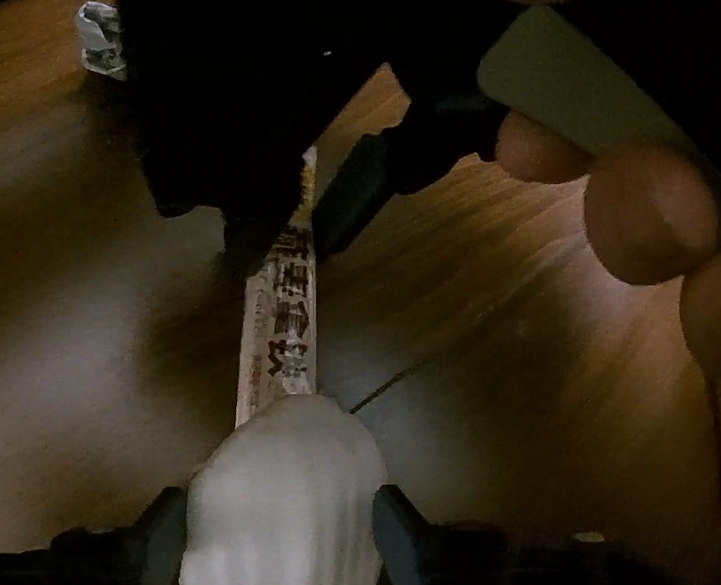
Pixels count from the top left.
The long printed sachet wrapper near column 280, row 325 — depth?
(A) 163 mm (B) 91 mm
(A)
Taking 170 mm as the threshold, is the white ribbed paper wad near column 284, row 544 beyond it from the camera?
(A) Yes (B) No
(B)
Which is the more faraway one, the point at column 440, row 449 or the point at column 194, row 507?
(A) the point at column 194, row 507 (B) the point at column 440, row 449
(B)
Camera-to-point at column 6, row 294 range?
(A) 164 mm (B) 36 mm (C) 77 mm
(A)
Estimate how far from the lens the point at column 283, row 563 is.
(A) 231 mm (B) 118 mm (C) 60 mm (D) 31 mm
(B)
